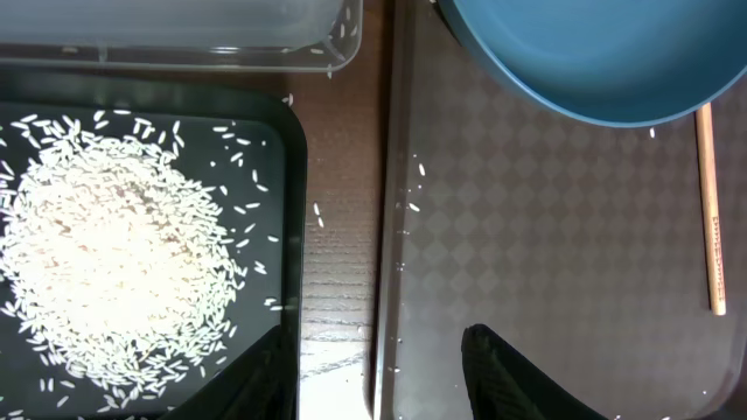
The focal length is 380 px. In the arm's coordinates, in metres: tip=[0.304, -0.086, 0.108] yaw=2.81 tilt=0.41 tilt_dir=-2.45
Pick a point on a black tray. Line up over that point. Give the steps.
Black tray: pixel (44, 93)
Spot straight below the gripper: (326, 247)
Error right in the picture ≈ -0.128 m
Error up in the picture ≈ 0.077 m
Picture right, in the arm's axes = (cos(yaw), sin(yaw)) = (cos(2.81), sin(2.81)) = (-0.946, 0.326)
Picture up, in the arm's axes = (-sin(yaw), cos(yaw)) = (-0.326, -0.946)
Move = error right * picture right + error up * picture up = -0.128 * (-0.946, 0.326) + 0.077 * (-0.326, -0.946) = (0.096, -0.115) m
Target = tip + move = (0.304, -0.086) + (0.096, -0.115) = (0.400, -0.201) m
Distance to move = sqrt(0.096^2 + (-0.115)^2) = 0.150 m
Lined up before moving (within 0.02 m)? 0.150 >= 0.02, so no
